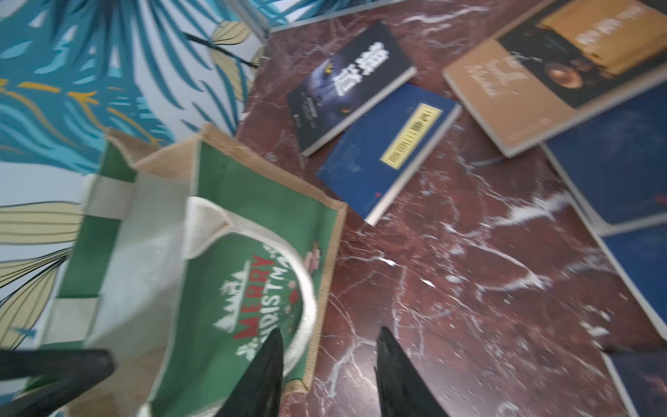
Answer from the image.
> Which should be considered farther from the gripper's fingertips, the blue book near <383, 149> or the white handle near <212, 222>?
The blue book
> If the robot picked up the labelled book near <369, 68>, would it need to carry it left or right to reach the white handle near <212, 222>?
Left
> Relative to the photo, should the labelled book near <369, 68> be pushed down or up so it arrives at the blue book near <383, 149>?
Down
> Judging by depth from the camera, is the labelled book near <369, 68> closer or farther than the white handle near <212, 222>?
Farther
